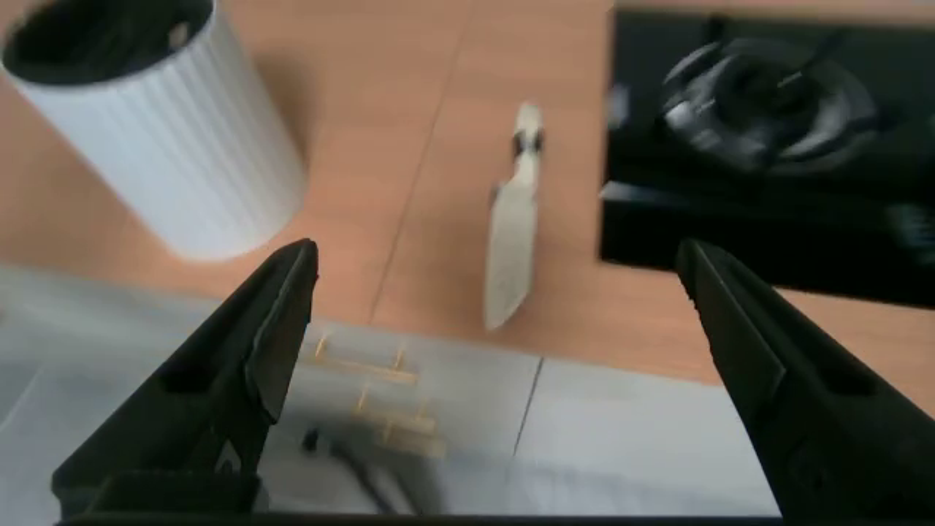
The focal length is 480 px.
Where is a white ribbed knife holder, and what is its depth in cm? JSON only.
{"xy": [151, 124], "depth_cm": 32.9}
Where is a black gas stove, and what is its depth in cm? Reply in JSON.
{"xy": [773, 132], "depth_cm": 52.3}
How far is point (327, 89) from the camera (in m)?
0.588
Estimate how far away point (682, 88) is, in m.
0.566
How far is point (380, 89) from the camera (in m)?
0.585
